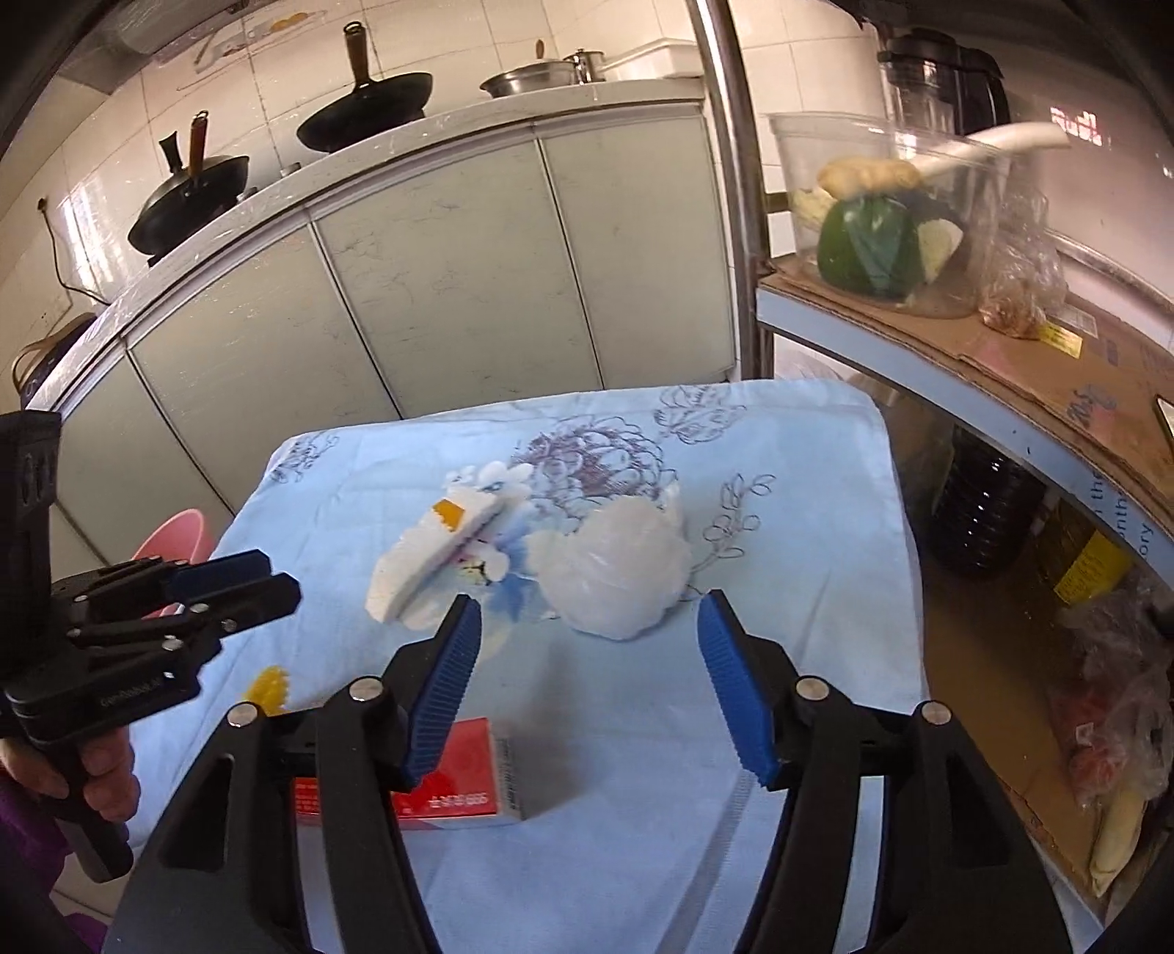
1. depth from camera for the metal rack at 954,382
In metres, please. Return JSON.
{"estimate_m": 0.232}
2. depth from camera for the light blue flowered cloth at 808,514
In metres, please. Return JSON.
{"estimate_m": 0.207}
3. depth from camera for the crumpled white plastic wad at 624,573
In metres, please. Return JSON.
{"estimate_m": 0.163}
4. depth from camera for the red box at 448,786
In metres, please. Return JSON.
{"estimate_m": 0.133}
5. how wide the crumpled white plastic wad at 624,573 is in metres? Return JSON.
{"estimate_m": 0.064}
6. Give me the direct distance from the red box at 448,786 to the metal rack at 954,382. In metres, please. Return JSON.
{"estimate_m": 0.368}
